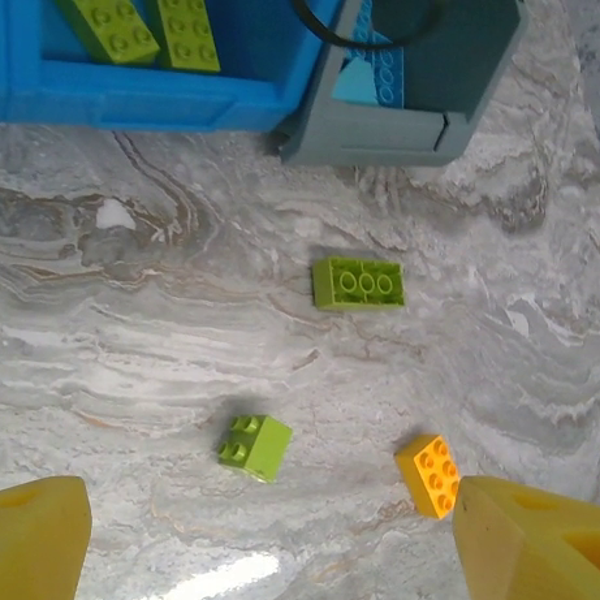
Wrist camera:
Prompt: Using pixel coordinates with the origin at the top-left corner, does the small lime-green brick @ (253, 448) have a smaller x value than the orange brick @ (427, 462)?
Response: yes

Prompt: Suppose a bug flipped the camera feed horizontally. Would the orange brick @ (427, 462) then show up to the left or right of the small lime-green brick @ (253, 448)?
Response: left

